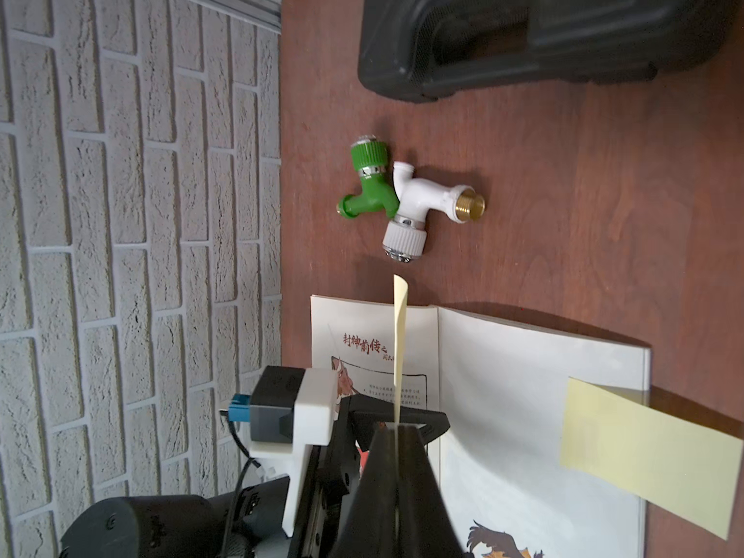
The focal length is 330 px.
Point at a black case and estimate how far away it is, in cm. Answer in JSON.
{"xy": [455, 32], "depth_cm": 23.3}
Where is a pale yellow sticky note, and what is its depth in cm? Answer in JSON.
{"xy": [668, 459], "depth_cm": 17.6}
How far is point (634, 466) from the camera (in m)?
0.190
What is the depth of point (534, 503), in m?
0.240
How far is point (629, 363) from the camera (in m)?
0.190
